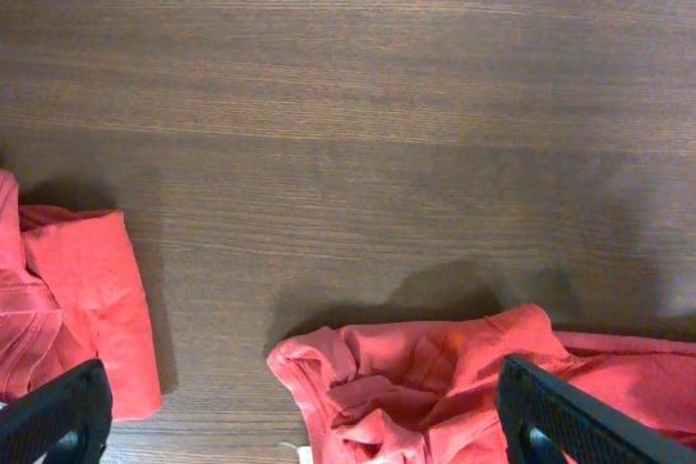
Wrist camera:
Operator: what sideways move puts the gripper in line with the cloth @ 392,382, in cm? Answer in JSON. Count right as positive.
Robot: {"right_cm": 6.8}
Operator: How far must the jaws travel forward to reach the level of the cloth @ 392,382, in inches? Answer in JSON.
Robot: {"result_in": 6.9}
